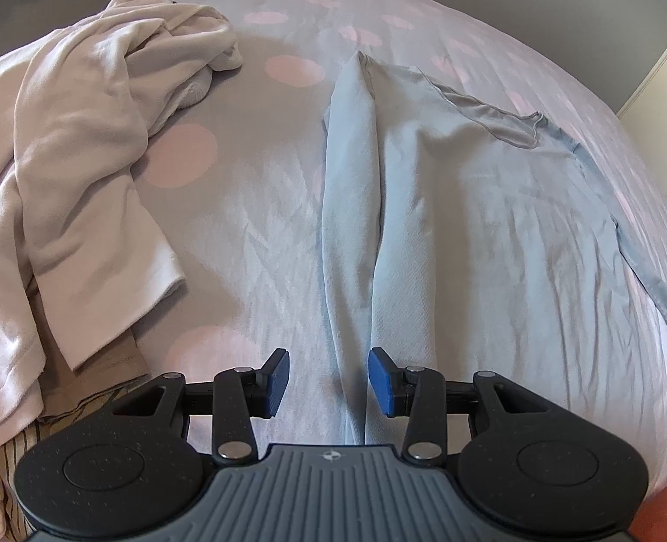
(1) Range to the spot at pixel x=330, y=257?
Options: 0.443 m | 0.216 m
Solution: 0.216 m
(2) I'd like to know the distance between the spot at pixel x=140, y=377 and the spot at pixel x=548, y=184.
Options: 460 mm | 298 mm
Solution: 460 mm
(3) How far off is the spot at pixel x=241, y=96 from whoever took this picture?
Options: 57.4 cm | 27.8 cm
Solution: 27.8 cm
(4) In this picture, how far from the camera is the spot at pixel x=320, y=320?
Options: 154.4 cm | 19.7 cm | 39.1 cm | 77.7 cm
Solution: 19.7 cm
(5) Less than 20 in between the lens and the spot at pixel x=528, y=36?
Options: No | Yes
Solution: No
